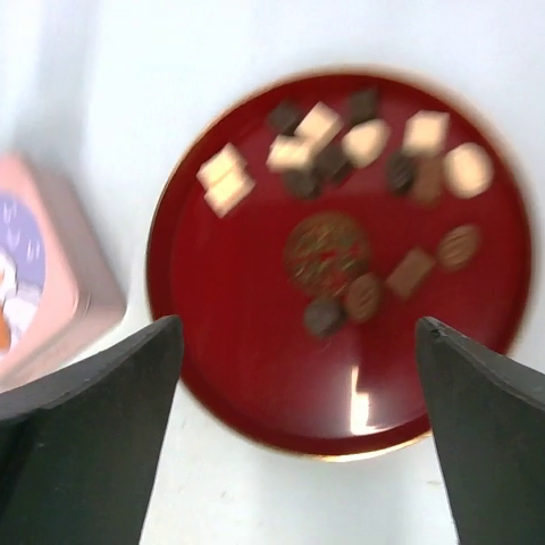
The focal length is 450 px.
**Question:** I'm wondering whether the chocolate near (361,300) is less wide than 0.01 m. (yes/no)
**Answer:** No.

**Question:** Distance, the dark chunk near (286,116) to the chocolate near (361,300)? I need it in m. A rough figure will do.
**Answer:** Just about 0.17 m.

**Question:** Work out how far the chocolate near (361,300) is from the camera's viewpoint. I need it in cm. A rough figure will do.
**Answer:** About 33 cm from the camera.

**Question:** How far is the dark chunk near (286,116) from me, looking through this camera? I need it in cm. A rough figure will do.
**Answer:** 37 cm or so.

